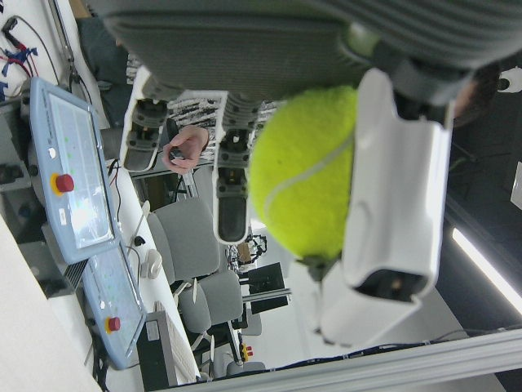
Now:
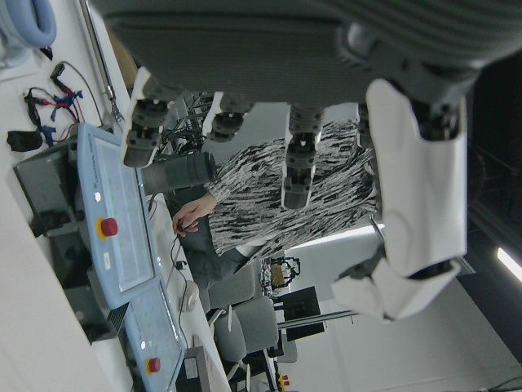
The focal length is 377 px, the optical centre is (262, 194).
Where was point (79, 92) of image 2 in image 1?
[34, 49]
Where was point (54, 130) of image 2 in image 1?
[6, 85]
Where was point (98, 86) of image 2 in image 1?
[54, 45]
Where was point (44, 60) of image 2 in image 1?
out of view
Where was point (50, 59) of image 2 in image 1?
[2, 11]
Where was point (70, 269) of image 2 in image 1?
[24, 226]
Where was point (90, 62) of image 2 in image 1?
[45, 19]
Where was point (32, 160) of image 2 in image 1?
out of view
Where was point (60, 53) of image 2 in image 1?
[13, 7]
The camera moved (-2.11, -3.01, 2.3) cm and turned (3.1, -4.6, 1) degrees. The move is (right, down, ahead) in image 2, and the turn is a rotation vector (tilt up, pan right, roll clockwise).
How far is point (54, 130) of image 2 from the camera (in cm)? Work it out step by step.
Match in image 1: (6, 85)
Lens distortion: small
Corrected for the turn = (6, 85) rotated by (-3.1, 4.6, -1) degrees = (49, 115)
Shift in y = 115 - 130 = -15 px
Pixels from centre = 115 - 194 = -79 px
Depth = (focal length * move down - pixels from centre * move ahead) / shift = (377 * (-3.01) - (-79) * 2.3) / (-15) = (-1134.77 - (-181.7)) / (-15) = -953.07 / (-15) = 63.5 cm
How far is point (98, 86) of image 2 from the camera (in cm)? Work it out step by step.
Match in image 1: (54, 45)
Lens distortion: small
Corrected for the turn = (54, 45) rotated by (-3.1, 4.6, -1) degrees = (93, 77)
Shift in y = 77 - 86 = -9 px, too small to triangulate
Depth by eye ≈ 86.9 cm
